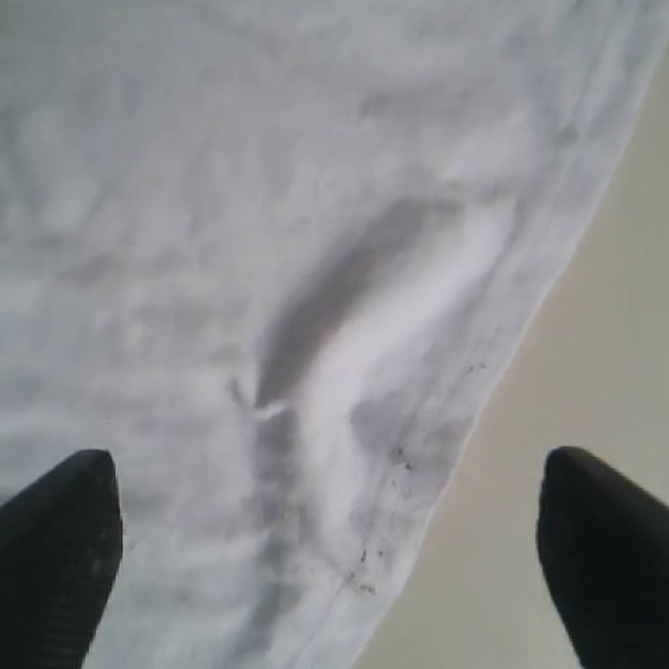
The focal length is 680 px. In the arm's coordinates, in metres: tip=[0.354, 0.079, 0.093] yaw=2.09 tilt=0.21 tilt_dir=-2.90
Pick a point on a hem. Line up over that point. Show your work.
Hem: pixel (502, 328)
Where the gripper would land: (305, 358)
Error right in the image ≈ 0.067 m
Error up in the image ≈ 0.010 m
Image right, in the arm's axes = (cos(yaw), sin(yaw)) = (cos(2.09), sin(2.09)) = (-0.496, 0.868)
Image up, in the arm's axes = (-sin(yaw), cos(yaw)) = (-0.868, -0.496)
Move = error right · image right + error up · image up = 0.067 · (-0.496, 0.868) + 0.010 · (-0.868, -0.496) = (-0.042, 0.053) m
Goal = tip + move = (0.354, 0.079) + (-0.042, 0.053) = (0.312, 0.132) m
Length of the move = √((-0.042)² + 0.053²) = 0.068 m
Already lined up (within 0.02 m)? 0.068 ≥ 0.02, so no
